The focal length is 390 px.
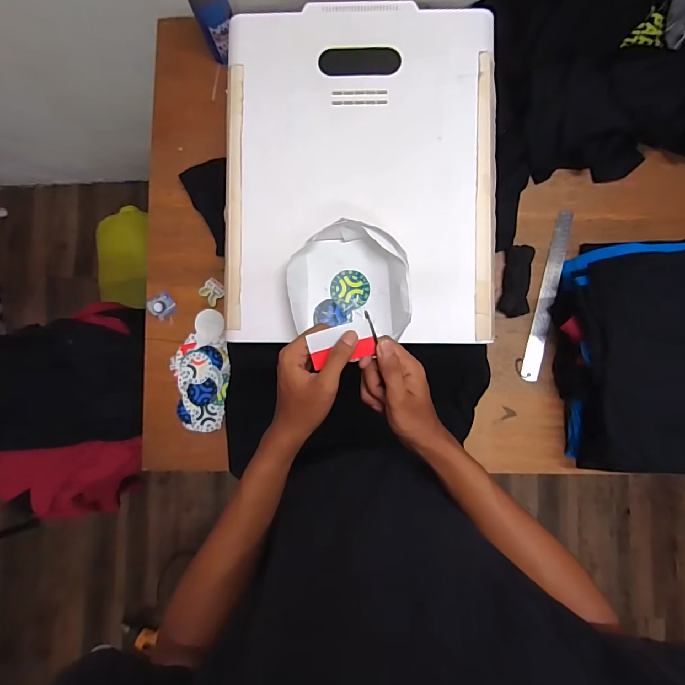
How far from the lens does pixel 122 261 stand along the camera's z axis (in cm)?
143.5

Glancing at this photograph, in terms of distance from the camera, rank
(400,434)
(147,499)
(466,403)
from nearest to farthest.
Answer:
1. (400,434)
2. (466,403)
3. (147,499)

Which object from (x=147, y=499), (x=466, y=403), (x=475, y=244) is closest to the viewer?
(x=475, y=244)

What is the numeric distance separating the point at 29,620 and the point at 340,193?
202.8cm

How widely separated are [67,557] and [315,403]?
1.706 metres

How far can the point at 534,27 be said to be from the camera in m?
0.692

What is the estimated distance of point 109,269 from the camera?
143.7 cm

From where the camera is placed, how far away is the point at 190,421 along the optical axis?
730mm

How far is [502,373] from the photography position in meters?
0.729

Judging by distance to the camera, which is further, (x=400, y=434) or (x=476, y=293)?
(x=476, y=293)

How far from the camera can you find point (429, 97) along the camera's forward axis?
1.903 feet

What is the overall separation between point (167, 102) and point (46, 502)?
91.4cm

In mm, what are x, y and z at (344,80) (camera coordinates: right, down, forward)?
(4, -394, 590)

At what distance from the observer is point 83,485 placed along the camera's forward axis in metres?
0.905

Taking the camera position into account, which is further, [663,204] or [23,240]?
[23,240]

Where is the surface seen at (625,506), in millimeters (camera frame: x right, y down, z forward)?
(1055, 611, 1463)

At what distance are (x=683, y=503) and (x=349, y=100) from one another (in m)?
1.790

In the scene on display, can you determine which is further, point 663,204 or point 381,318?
point 663,204

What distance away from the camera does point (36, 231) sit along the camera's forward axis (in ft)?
5.324

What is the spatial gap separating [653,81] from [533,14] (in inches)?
9.31

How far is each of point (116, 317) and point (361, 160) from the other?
0.723 meters

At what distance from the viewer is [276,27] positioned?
0.596 metres

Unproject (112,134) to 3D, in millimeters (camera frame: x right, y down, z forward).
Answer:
(-953, -859, 1624)
